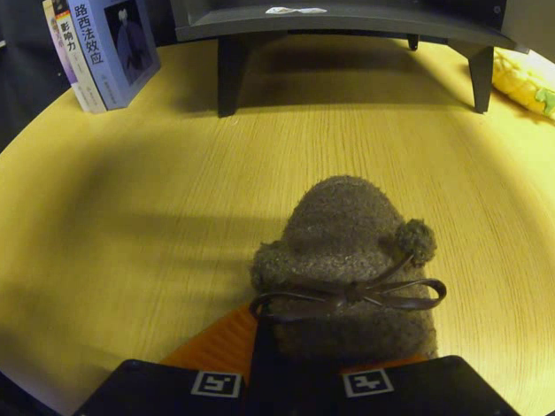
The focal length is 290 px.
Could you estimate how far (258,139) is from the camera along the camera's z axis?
0.271m

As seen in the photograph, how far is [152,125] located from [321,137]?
0.643 feet

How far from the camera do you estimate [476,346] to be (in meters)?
0.132

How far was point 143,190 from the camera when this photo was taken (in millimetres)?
237

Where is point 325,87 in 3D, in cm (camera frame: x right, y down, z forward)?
(5.9, -17.2, 33.0)

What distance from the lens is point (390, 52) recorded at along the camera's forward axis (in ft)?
1.346

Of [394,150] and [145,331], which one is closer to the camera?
[145,331]

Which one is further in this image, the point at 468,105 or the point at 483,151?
the point at 468,105

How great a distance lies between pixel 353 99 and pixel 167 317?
0.311m

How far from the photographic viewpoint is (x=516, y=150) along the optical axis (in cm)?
23.9

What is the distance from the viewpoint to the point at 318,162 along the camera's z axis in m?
0.245

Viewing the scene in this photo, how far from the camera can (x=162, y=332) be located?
0.159 m

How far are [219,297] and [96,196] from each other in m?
0.166

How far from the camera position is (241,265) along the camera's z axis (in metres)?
0.188

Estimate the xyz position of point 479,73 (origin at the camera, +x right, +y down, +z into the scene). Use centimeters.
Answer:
(23.6, -17.5, 24.3)

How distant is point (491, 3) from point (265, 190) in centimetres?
35.6

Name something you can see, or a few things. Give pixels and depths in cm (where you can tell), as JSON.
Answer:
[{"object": "fuzzy slipper", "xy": [345, 265]}, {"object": "worktop", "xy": [119, 204], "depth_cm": 23.0}]

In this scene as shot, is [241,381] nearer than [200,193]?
Yes
